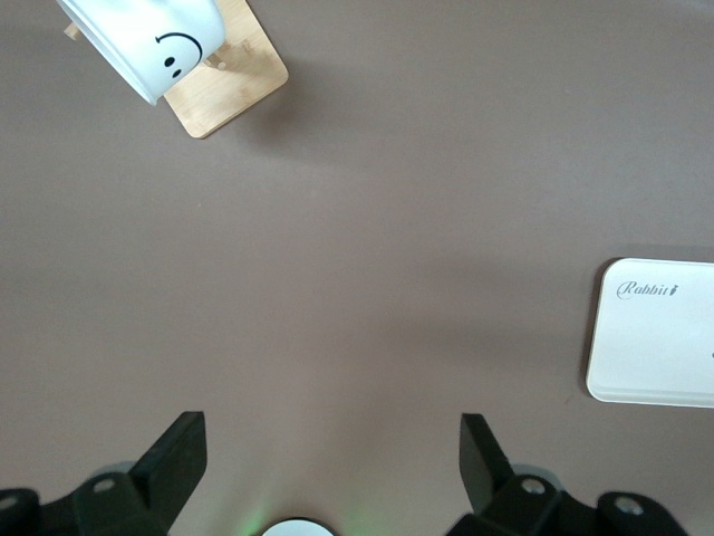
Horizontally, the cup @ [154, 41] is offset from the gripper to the left.
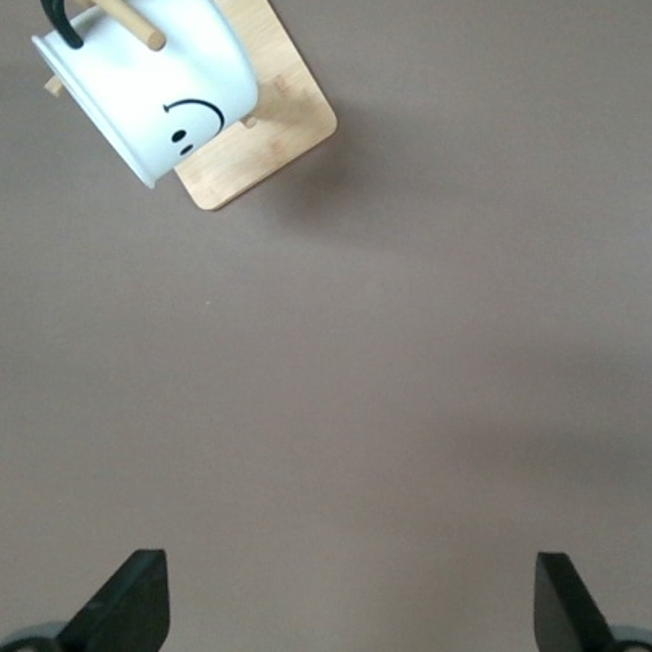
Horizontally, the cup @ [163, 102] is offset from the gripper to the left.
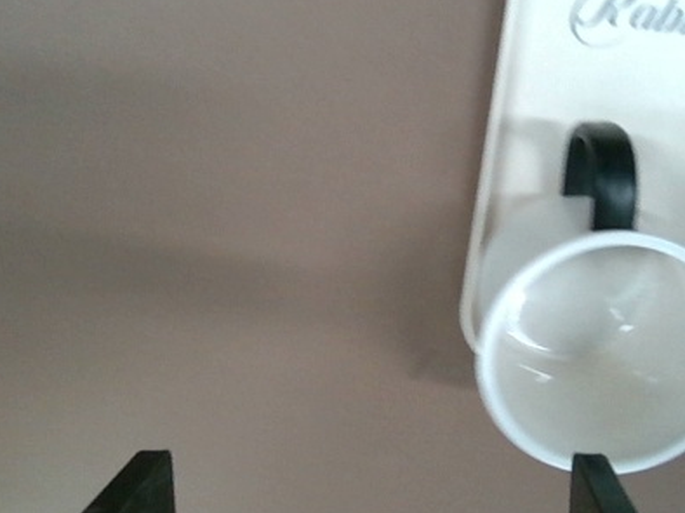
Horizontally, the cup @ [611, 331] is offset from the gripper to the right.
